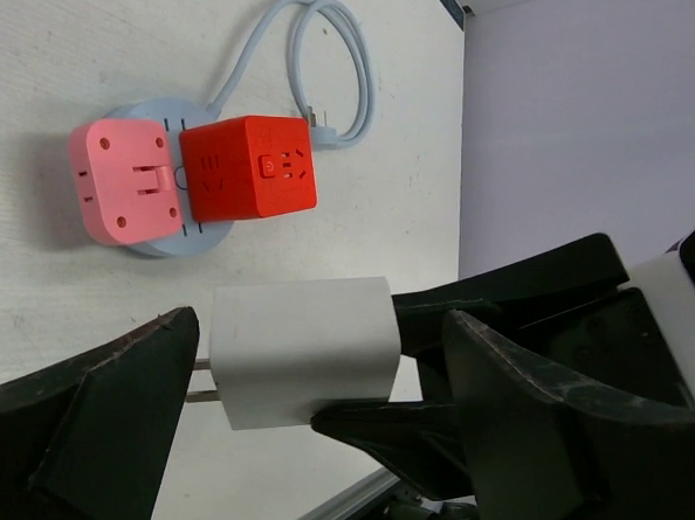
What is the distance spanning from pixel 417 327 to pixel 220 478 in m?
0.26

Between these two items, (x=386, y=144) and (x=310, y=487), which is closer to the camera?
(x=310, y=487)

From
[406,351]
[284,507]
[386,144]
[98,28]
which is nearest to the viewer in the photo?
[406,351]

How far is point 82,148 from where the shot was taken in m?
0.22

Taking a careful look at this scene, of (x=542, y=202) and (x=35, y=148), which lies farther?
(x=542, y=202)

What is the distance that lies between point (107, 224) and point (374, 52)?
419 mm

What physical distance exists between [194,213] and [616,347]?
0.795 ft

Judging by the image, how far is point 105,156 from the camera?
227 mm

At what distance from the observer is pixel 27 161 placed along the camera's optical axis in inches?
9.53

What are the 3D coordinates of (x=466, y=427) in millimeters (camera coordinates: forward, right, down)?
(124, 32, 45)

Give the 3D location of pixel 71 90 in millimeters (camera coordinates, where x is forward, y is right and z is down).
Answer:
(261, -160, -98)

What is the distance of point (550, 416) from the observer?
0.07m

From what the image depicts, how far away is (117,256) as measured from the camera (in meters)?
0.28

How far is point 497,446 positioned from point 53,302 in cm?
25.3

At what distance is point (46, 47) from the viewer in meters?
0.25

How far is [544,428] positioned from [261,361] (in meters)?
0.08

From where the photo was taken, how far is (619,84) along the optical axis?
715 mm

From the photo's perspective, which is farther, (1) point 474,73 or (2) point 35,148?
(1) point 474,73

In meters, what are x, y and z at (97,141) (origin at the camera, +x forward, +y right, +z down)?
(0.224, -0.124, -0.058)

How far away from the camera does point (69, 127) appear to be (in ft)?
0.85

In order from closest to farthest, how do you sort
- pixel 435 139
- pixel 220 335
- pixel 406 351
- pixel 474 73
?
1. pixel 220 335
2. pixel 406 351
3. pixel 435 139
4. pixel 474 73

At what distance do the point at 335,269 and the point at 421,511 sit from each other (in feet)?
1.00

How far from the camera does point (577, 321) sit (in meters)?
0.18
